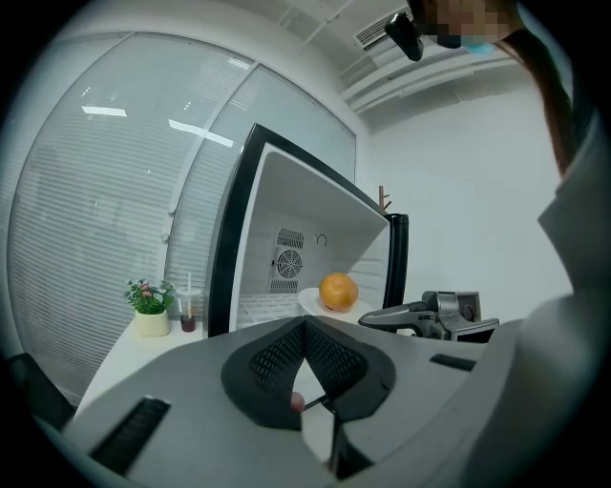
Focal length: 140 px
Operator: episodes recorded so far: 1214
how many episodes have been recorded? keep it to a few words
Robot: 1214 episodes
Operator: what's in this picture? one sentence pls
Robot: A wide-angle wrist view of a gripper in front of an open mini fridge with a round orange fruit on a white plate, next to a potted plant and a cup with a straw.
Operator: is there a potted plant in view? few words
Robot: Yes, on the left.
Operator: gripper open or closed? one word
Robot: Open
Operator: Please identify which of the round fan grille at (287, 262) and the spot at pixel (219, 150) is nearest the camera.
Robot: the round fan grille at (287, 262)
